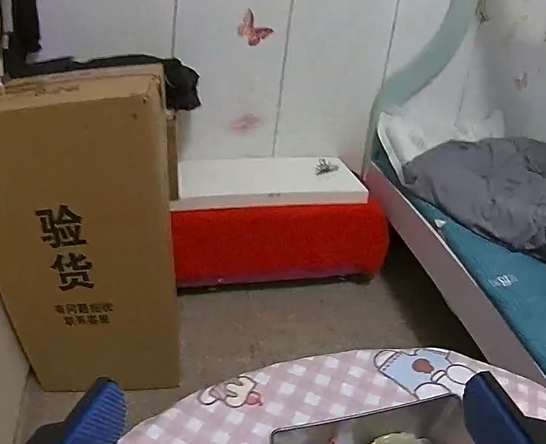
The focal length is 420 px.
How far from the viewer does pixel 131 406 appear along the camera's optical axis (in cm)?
107.2

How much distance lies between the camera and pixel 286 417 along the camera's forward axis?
0.320 metres

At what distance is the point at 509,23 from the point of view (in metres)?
1.455

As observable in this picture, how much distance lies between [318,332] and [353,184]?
0.527m

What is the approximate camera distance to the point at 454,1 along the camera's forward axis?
1.381 meters

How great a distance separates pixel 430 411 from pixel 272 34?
1.367 meters

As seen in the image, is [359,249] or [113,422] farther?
[359,249]

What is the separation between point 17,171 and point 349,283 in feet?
4.082

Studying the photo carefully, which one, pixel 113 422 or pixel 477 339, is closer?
pixel 113 422

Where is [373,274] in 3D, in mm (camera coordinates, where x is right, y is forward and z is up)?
(389, 1582, -199)

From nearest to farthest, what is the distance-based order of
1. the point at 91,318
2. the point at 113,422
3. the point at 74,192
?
the point at 113,422, the point at 74,192, the point at 91,318

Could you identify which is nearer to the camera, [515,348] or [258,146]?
[515,348]

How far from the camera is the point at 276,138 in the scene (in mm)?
1588

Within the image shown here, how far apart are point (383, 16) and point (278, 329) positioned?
1.199 meters

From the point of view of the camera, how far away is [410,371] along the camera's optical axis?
0.364 meters

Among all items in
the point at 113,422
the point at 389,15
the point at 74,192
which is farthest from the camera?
the point at 389,15

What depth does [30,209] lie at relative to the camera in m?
0.777

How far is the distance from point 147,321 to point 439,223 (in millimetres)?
888

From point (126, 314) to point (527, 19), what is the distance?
192.6 cm

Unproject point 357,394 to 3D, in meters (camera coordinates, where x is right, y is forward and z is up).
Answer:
(0.074, 0.343, -0.151)

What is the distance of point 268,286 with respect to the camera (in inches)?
61.13

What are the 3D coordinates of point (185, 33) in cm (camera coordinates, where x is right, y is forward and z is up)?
(-30.1, 131.4, 64.8)

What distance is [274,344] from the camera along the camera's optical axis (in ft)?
4.323
